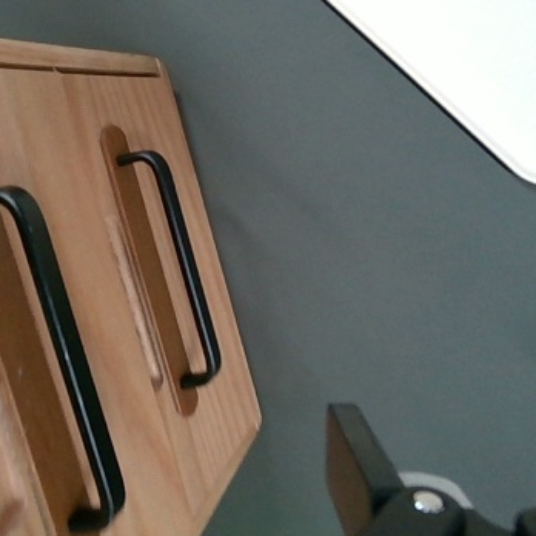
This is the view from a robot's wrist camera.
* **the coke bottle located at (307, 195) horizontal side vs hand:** Coke bottle not visible.
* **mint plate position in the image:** No mint plate in this image.
